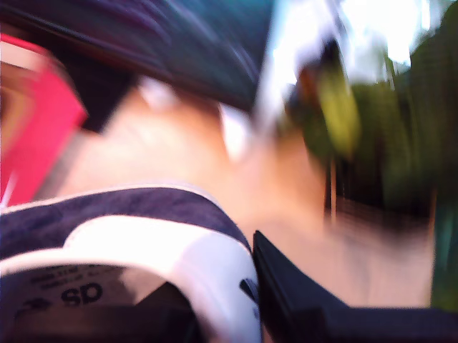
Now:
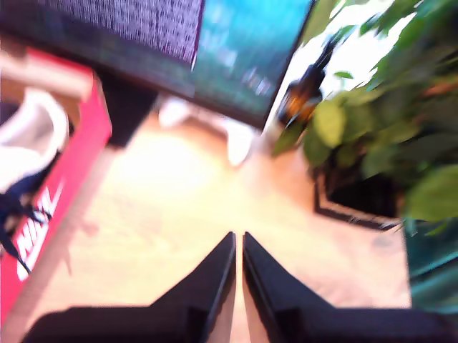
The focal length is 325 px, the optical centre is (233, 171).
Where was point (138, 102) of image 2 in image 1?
[125, 80]
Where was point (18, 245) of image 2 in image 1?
out of view
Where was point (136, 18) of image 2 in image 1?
out of view
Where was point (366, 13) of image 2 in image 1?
out of view
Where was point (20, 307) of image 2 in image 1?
out of view
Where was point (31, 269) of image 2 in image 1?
out of view
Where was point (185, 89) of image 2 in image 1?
[160, 67]
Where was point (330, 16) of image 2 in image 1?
out of view
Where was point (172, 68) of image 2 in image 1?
[139, 42]
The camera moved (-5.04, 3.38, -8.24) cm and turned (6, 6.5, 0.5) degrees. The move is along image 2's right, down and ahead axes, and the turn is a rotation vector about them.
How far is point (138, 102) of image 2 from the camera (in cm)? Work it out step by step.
Same point in image 1: (125, 80)
Lens distortion: small
With the camera's turn undone = (125, 80) rotated by (-6, -6.5, -0.5) degrees = (85, 114)
Parallax in x = 85 − 138 = -53 px
Pixels from centre = 85 − 233 = -148 px
Depth = (focal length × move right − pixels from centre × move ahead) ÷ parallax = (325 × (-5.04) − (-148) × (-8.24)) ÷ (-53) = (-1638 − 1219.52) ÷ (-53) = -2857.52 ÷ (-53) = 53.9 cm
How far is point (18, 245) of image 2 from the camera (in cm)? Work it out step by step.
Same point in image 1: out of view, so can't triangulate
Estimated depth ≈ 32.7 cm
